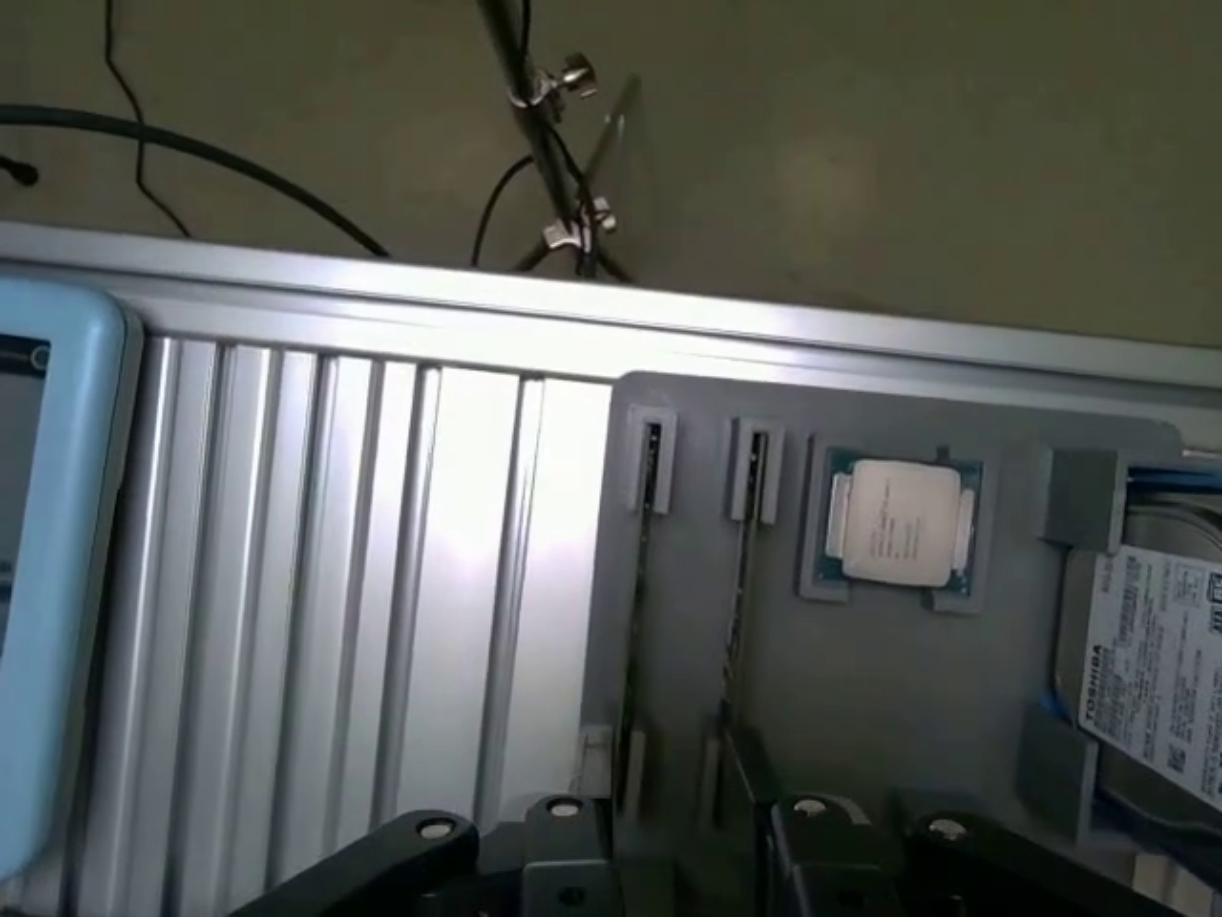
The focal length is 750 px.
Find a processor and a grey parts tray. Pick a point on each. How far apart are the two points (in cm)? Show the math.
Processor: pixel (902, 522), depth ≈ 26.0 cm
Grey parts tray: pixel (919, 728), depth ≈ 27.4 cm
Gap in the image plane ≈ 7.8 cm
Depth gap = 27.4 - 26.0 = 1.4 cm
Distance = √(gap in the image plane² + depth gap²) = √(7.8² + 1.4²) = 7.9 cm
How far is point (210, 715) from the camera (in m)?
0.291
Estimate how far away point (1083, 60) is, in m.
1.136
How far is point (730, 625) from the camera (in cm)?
27.3
